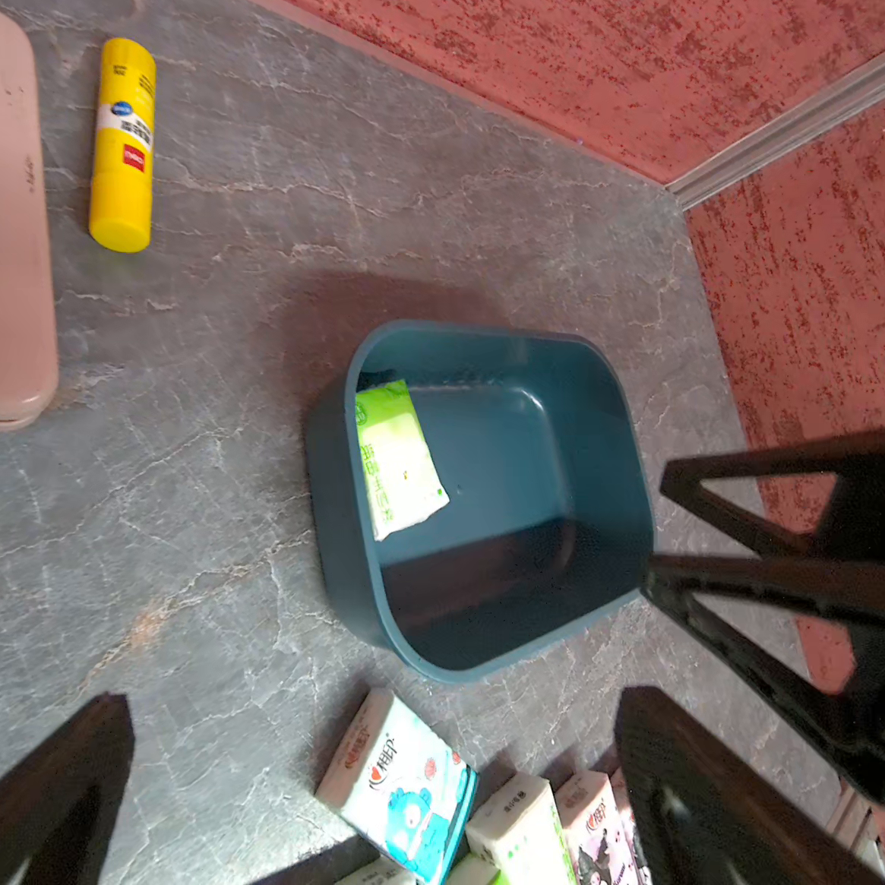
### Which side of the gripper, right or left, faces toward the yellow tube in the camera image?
left

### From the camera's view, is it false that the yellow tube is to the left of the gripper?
no

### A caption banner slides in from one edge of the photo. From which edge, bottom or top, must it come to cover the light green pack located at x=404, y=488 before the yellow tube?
bottom

